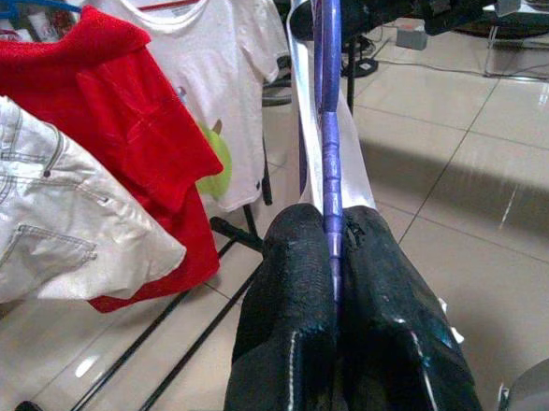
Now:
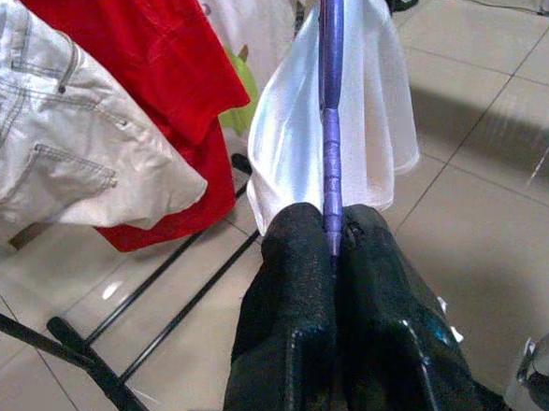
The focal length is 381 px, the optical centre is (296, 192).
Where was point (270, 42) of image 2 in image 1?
[242, 114]
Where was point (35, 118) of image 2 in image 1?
[20, 201]
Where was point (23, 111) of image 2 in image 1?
[9, 196]
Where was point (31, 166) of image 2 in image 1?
[13, 246]
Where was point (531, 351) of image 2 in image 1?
[506, 397]
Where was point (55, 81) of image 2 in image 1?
[41, 167]
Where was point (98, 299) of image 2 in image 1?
[72, 378]
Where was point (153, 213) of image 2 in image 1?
[133, 282]
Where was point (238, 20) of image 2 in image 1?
[211, 98]
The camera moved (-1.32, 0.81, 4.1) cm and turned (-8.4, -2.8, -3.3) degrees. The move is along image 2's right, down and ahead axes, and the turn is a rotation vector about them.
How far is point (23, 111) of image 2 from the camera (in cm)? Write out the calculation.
Match in image 1: (9, 196)
Lens distortion: small
With the camera's turn undone = (9, 196) rotated by (8.4, 2.8, 3.3) degrees = (36, 125)
Parallax in y = 125 − 111 = 14 px
Pixels from centre = 125 − 192 = -67 px
Depth = (focal length × move down − pixels from centre × move ahead) ÷ parallax = (381 × 0.81 − (-67) × 4.1) ÷ 14 = (308.61 − (-274.7)) ÷ 14 = 583.31 ÷ 14 = 41.7 cm
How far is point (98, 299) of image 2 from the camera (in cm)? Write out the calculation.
Match in image 1: (72, 378)
Lens distortion: small
With the camera's turn undone = (72, 378) rotated by (8.4, 2.8, 3.3) degrees = (100, 298)
Parallax in x = 100 − 98 = 2 px, too small to triangulate
Estimated depth ≈ 101.0 cm
